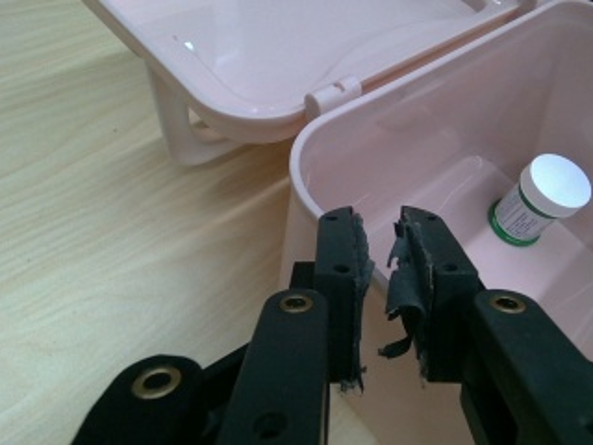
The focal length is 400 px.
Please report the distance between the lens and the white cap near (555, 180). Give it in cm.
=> ~24.2 centimetres
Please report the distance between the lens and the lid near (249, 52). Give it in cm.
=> ~19.3 centimetres
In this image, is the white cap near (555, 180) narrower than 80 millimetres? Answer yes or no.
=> yes
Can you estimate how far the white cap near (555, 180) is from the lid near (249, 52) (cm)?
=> ~18.8 centimetres
